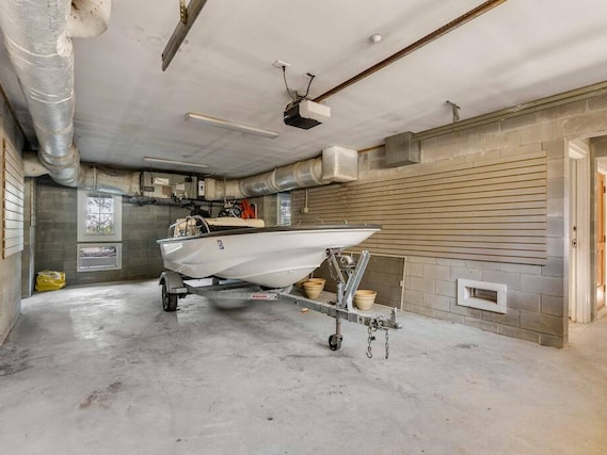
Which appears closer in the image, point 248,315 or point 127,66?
point 127,66

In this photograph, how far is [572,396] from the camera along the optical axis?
226 cm

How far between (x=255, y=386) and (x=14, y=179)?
4.03 metres

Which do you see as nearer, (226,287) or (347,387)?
(347,387)

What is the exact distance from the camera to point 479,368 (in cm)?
277

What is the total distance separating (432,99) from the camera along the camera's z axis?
135 inches

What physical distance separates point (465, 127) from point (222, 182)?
18.5 feet

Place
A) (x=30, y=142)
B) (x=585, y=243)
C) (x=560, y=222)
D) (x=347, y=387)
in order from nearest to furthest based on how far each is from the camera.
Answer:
(x=347, y=387)
(x=560, y=222)
(x=585, y=243)
(x=30, y=142)

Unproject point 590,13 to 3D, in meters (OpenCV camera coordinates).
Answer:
(1.86, -1.39, 2.01)

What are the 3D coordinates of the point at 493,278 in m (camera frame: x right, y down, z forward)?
(2.29, 0.62, 3.78)

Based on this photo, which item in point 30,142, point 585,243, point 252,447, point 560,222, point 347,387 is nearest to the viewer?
point 252,447

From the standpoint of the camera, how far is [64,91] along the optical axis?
2.31 metres

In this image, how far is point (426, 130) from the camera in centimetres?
438

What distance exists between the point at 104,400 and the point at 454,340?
3.29 meters

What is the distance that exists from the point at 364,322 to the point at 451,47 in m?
2.33

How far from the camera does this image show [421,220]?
15.1 feet

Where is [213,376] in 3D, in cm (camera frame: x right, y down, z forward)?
(-73, 123, 265)

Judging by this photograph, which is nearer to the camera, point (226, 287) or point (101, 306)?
point (226, 287)

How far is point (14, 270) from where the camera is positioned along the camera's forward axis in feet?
13.7

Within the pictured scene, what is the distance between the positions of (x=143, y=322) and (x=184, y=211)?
202 inches

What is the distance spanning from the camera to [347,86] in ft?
10.1

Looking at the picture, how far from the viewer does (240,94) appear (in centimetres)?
333

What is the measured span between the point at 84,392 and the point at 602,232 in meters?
6.46
